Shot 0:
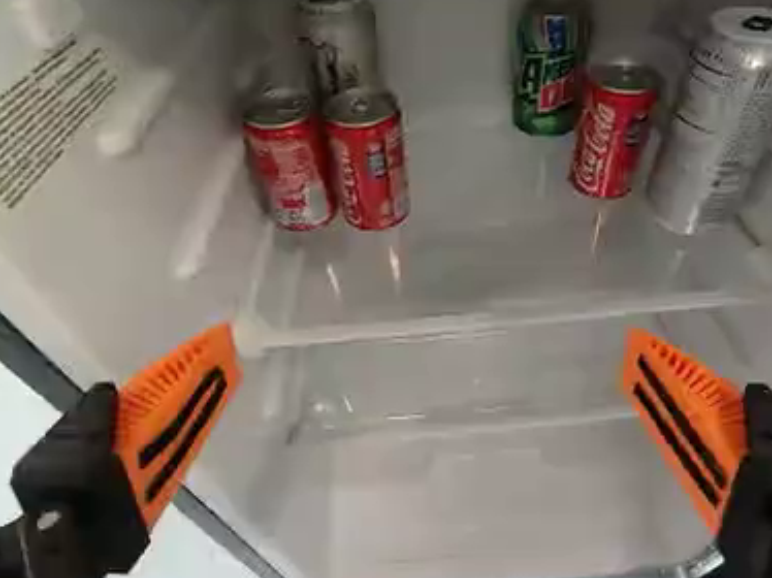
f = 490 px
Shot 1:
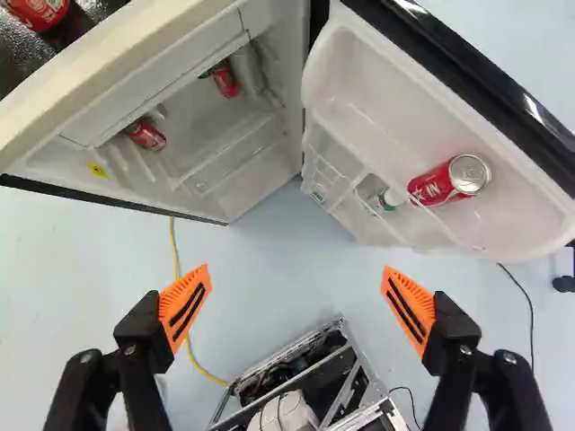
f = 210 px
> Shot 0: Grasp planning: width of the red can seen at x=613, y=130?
5.3cm
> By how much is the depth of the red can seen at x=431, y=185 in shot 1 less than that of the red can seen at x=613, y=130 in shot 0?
8.2cm
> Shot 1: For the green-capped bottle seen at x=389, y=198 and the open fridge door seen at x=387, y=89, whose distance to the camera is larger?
the green-capped bottle
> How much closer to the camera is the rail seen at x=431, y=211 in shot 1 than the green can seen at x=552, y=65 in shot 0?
10.3cm
